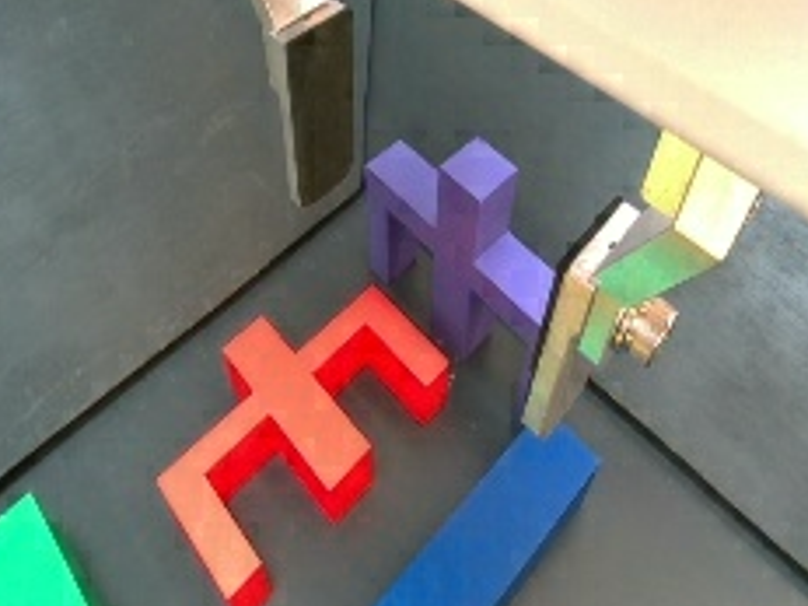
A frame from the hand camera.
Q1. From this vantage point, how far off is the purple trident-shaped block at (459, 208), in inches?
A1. 11.7

